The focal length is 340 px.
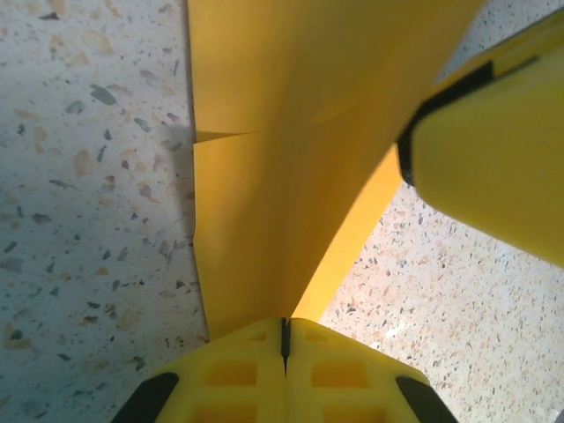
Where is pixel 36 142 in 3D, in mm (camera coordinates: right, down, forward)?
(-48, -13, 66)

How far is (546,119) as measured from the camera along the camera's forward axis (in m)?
0.043

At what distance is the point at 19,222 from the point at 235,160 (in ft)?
0.155

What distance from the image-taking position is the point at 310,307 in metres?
0.108

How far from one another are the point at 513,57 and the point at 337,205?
5.2cm

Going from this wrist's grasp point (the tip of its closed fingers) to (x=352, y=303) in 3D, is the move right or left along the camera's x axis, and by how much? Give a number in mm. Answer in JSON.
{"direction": "right", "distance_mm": 23}

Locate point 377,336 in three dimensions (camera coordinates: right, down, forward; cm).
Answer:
(3.6, 4.7, 12.7)

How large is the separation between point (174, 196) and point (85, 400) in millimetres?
49

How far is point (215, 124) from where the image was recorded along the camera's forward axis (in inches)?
3.32

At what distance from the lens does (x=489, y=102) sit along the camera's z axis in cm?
4.8

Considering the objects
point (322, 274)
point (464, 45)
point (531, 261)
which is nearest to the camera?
point (322, 274)

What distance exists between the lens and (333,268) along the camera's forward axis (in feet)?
0.368

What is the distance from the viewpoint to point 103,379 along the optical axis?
7.7cm

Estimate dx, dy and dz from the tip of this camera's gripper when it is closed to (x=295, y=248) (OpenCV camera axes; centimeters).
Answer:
(0.3, -2.4, 0.2)

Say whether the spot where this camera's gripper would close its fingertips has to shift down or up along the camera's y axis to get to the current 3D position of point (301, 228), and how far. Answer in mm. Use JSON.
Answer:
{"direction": "up", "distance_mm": 29}

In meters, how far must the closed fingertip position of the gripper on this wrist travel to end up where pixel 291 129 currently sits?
0.057

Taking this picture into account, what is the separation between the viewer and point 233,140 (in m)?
0.087

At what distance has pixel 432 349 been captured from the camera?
0.148 meters

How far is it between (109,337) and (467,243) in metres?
0.147

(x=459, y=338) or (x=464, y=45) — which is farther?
(x=459, y=338)

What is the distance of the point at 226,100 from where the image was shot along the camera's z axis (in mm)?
85

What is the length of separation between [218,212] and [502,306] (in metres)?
0.172

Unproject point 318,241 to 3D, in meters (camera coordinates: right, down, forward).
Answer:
(0.010, 0.009, 0.098)

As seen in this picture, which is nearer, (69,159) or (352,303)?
(69,159)

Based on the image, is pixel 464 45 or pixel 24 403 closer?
pixel 24 403

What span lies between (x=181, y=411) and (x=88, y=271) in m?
0.037

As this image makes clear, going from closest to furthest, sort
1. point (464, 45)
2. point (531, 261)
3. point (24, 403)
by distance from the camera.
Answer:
point (24, 403) < point (464, 45) < point (531, 261)
